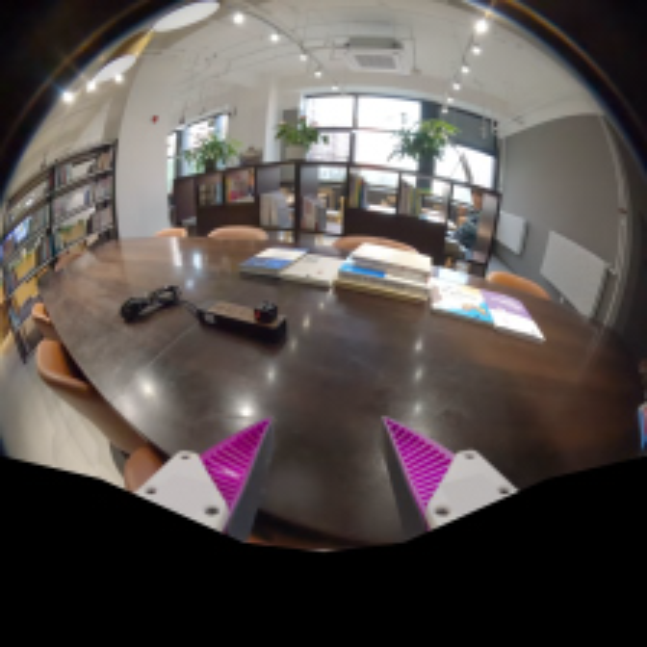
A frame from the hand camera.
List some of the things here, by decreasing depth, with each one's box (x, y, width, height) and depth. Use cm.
- white radiator: [497, 211, 32, 43]; 374.2 cm
- green potted plant: [185, 133, 58, 40]; 189.0 cm
- green potted plant: [274, 116, 55, 43]; 177.4 cm
- green potted plant: [390, 118, 69, 44]; 133.1 cm
- brown leather chair: [208, 225, 61, 15]; 130.2 cm
- brown leather chair: [332, 237, 87, 17]; 112.6 cm
- brown leather chair: [485, 272, 67, 28]; 95.6 cm
- blue and white book: [240, 248, 66, 29]; 82.1 cm
- blue and white book: [338, 260, 92, 38]; 71.9 cm
- stacked book: [335, 243, 98, 57]; 71.8 cm
- stacked book: [430, 277, 116, 64]; 63.3 cm

